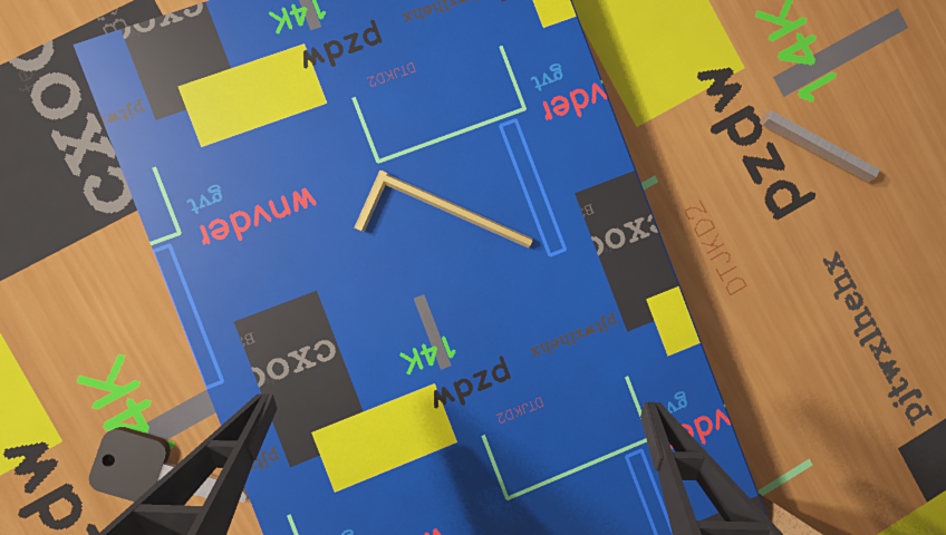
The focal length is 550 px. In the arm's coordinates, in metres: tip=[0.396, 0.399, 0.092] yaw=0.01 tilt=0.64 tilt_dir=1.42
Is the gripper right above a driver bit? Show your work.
Driver bit: at (819, 146)
Where the gripper would land if it went straight down: (450, 375)
Offset right in the picture ≈ 0.130 m
Offset up in the picture ≈ 0.080 m
Picture right, in the arm's axes = (cos(yaw), sin(yaw)) = (cos(0.01), sin(0.01)) = (1.000, 0.010)
Picture up, in the arm's axes = (-sin(yaw), cos(yaw)) = (-0.010, 1.000)
Move = offset right × picture right + offset up × picture up = 0.130 × (1.000, 0.010) + 0.080 × (-0.010, 1.000) = (0.129, 0.081) m
Target = tip + move = (0.396, 0.399) + (0.129, 0.081) = (0.525, 0.480) m
Distance to move = √(0.129² + 0.081²) = 0.152 m
Lined up (within 0.02 m)? 0.152 ≥ 0.02, so no
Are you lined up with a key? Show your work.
Key: at (135, 465)
Where the gripper would land if it went straight down: (450, 375)
Offset right in the picture ≈ -0.101 m
Offset up in the picture ≈ -0.030 m
Picture right, in the arm's axes = (cos(yaw), sin(yaw)) = (cos(0.01), sin(0.01)) = (1.000, 0.010)
Picture up, in the arm's axes = (-sin(yaw), cos(yaw)) = (-0.010, 1.000)
Move = offset right × picture right + offset up × picture up = -0.101 × (1.000, 0.010) + (-0.030) × (-0.010, 1.000) = (-0.101, -0.031) m
Target = tip + move = (0.396, 0.399) + (-0.101, -0.031) = (0.295, 0.368) m
Distance to move = √((-0.101)² + (-0.031)²) = 0.106 m
Lined up (within 0.02 m)? 0.106 ≥ 0.02, so no
